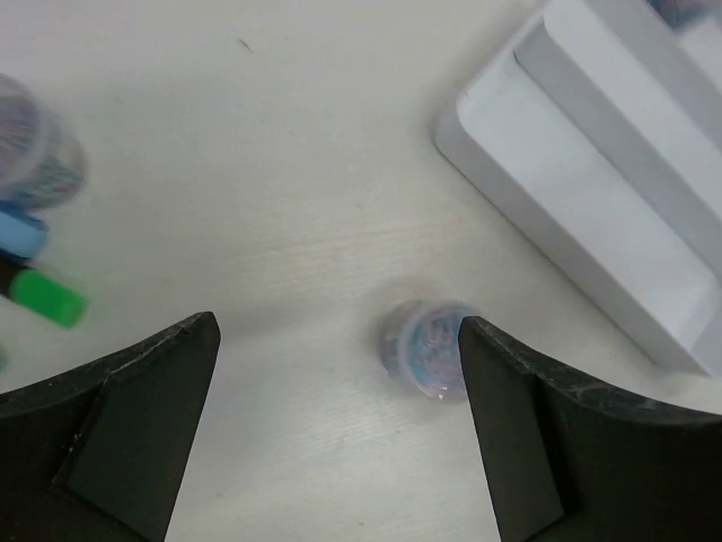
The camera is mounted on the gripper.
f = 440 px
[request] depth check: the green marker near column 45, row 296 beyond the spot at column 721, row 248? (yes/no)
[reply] No
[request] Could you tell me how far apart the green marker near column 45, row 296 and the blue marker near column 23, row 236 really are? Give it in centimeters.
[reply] About 3.7 cm apart.
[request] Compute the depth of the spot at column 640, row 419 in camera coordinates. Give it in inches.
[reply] That's 2.4 in.
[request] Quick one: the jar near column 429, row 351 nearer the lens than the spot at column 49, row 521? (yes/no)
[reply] No
